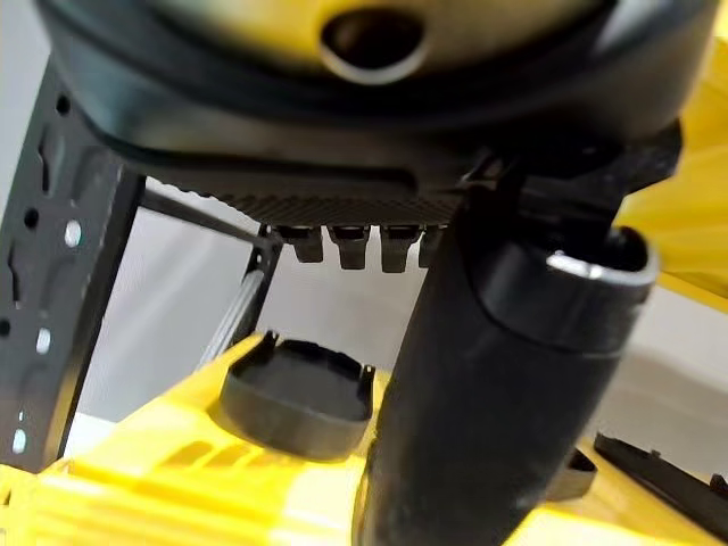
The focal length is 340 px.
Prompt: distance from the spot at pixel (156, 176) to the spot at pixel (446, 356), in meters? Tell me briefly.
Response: roughly 0.062 m

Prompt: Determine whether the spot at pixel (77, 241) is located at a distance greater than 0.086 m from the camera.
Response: Yep

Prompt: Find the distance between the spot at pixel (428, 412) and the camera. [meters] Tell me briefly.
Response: It's 0.077 m away.

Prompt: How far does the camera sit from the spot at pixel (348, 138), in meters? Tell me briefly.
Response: It's 0.053 m away.

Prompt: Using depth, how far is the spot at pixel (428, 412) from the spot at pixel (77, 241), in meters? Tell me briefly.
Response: Just about 0.215 m.

